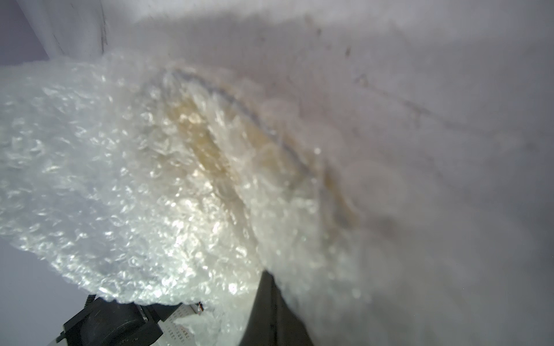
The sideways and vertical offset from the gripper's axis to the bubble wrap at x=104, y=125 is 73mm left and 67mm up.
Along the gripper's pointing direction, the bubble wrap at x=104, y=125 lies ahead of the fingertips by 19mm.
